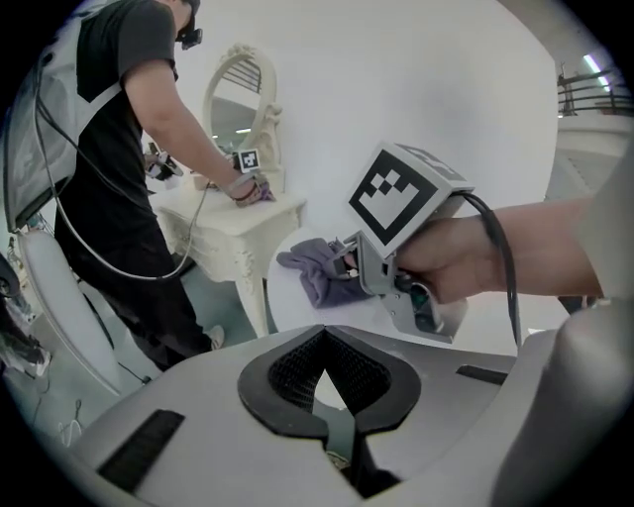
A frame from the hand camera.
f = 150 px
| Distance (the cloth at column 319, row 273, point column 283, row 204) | 422 millimeters |
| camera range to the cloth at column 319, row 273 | 216 millimeters |
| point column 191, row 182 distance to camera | 670 millimeters |
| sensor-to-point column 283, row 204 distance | 550 millimeters |
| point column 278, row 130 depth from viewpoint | 564 millimeters |
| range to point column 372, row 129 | 471 millimeters |
